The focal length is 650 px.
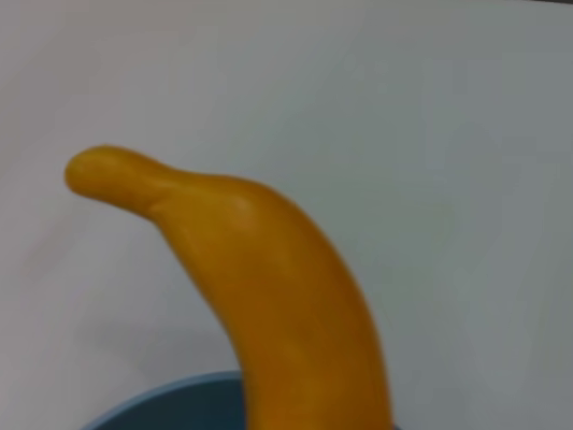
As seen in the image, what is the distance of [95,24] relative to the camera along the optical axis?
533 mm

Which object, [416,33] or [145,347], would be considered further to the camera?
[416,33]

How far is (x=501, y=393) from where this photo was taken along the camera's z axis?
0.258 meters

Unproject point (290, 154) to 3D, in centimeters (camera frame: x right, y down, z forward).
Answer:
(0.3, -3.6, 38.1)

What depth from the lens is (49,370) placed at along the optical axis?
1.019 feet

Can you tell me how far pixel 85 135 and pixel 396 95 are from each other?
0.203 metres

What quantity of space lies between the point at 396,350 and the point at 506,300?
0.055 metres

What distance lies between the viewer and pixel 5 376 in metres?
0.313

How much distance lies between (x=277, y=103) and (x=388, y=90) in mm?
70

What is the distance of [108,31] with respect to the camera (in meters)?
0.522

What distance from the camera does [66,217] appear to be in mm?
383

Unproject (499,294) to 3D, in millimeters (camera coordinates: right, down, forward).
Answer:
(95, 35, 290)

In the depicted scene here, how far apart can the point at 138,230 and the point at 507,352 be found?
0.668 ft

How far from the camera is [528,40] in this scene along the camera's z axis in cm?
40.7

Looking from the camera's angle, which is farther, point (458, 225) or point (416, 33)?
point (416, 33)

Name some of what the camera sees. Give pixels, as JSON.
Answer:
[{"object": "banana", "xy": [296, 301]}]

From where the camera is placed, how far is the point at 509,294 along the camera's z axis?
28.9 centimetres

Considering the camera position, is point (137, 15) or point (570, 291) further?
point (137, 15)
